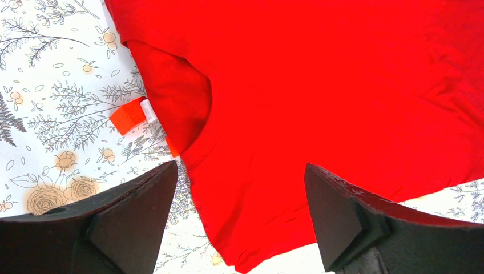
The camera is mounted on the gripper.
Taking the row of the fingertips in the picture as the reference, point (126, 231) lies below it.
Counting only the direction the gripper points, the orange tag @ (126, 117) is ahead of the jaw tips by 11.0 centimetres.
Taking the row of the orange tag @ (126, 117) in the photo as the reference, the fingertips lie below it.
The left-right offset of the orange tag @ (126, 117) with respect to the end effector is 12.6 centimetres to the left.
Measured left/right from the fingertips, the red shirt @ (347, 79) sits 14.2 centimetres to the right.
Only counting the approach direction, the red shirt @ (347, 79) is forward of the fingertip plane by 19.2 centimetres.
